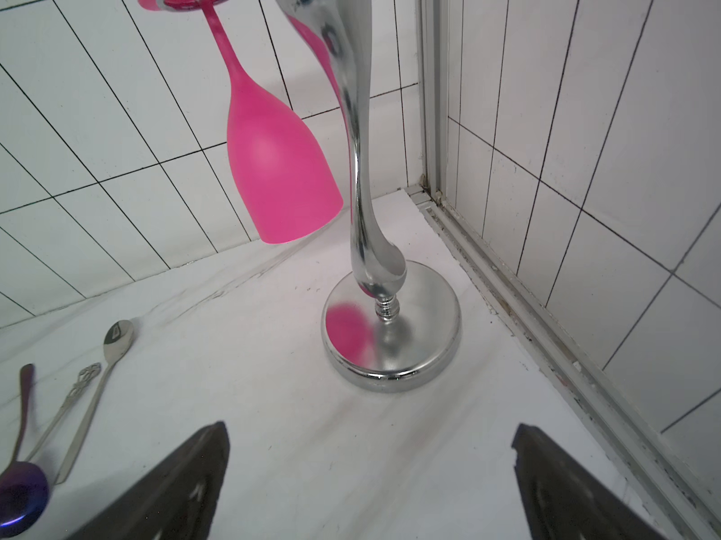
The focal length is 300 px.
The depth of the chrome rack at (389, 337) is 11.6 in.
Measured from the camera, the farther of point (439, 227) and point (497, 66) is point (439, 227).
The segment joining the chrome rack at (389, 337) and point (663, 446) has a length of 9.5 in.
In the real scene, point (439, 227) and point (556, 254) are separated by 6.4 in, point to point.
